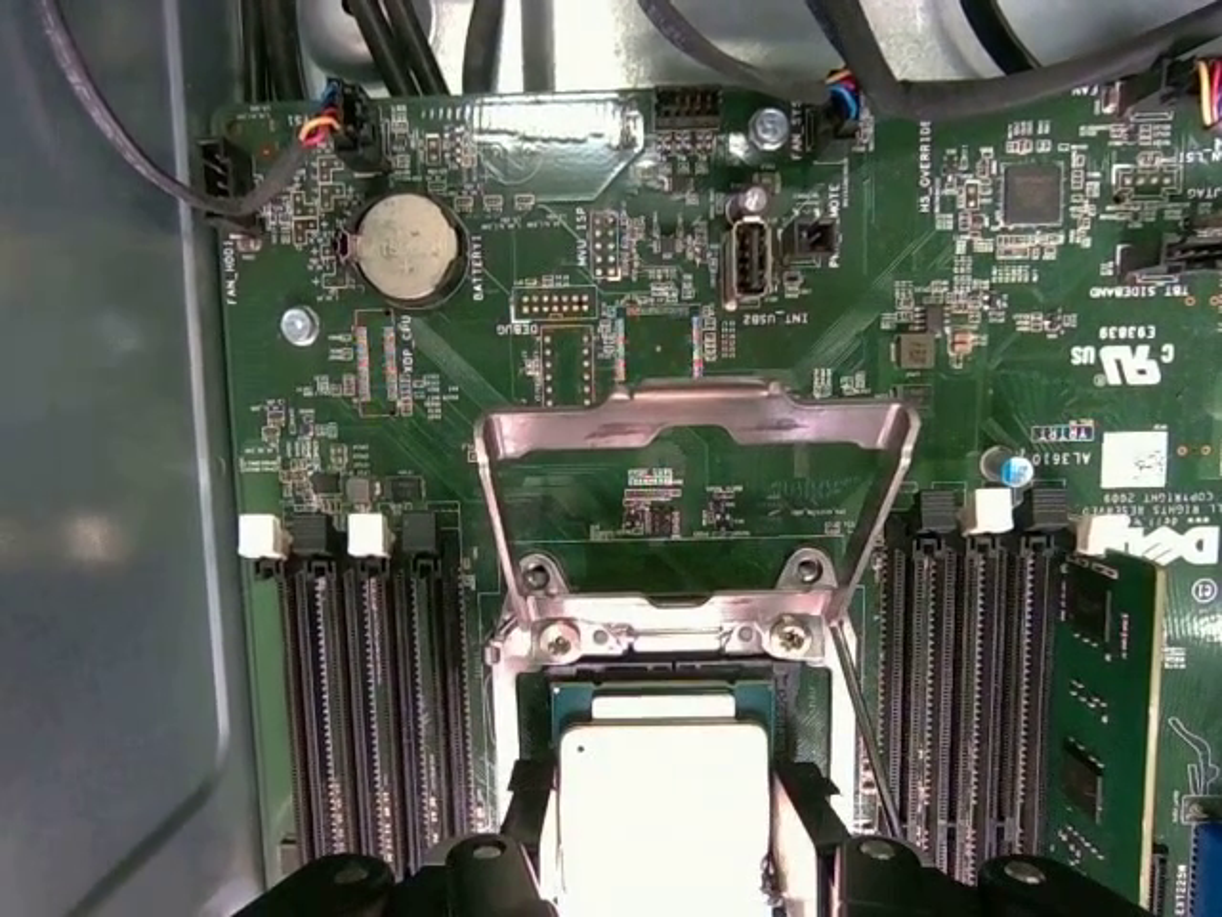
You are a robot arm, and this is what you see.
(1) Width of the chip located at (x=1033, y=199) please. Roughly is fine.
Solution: In reality, the chip located at (x=1033, y=199) is 1 cm wide.
